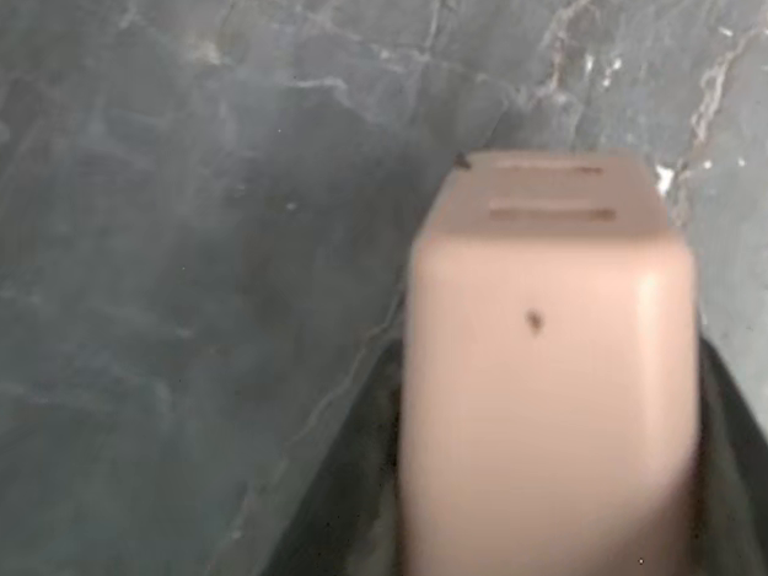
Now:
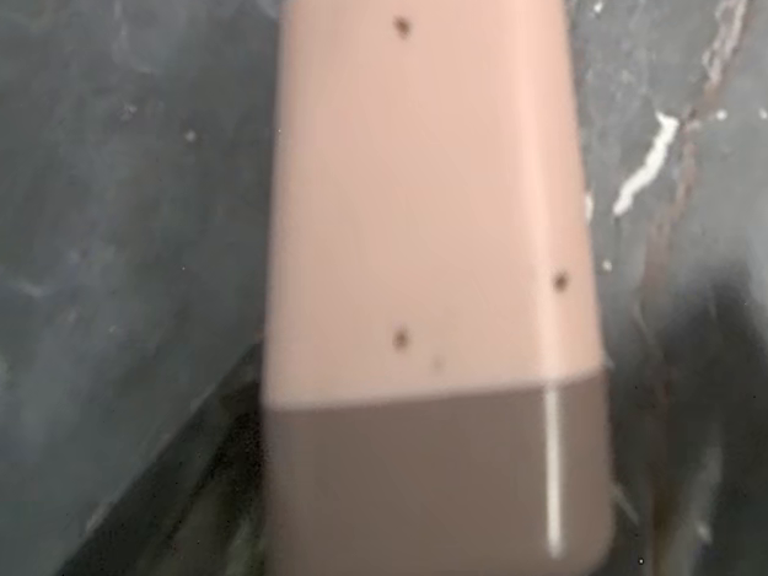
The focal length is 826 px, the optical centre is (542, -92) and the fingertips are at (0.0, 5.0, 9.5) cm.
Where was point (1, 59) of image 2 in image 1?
[137, 153]
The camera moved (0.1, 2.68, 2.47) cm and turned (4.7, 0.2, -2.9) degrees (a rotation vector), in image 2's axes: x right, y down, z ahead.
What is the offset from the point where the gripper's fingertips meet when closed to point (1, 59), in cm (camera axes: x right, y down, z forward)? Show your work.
In image 1: (137, 153)
Lens distortion: small
Corrected for the turn = (137, 153) rotated by (-4.7, -0.2, 2.9) degrees = (108, 207)
Shift in y = 207 - 59 = 148 px
Pixels from centre = 207 - (-92) = 299 px
Depth = (focal length * move down - pixels from centre * move ahead) / shift = (826 * 2.68 - 299 * 2.47) / 148 = (2213.68 - 738.53) / 148 = 1475.15 / 148 = 10.0 cm
Right of the camera = (x - centre x) * depth / focal length = (1 - 542) * 10.0 / 826 = -6.5 cm
Down from the camera = (y - centre y) * depth / focal length = (59 - (-92)) * 10.0 / 826 = 1.8 cm
From the fingertips = (right, down, depth) - fingertips = (-6.5, 1.8, 10.0) - (0.0, 5.0, 9.5) = (-6.5, -3.2, 0.5) cm
Would closing now pinch that exact spot? no
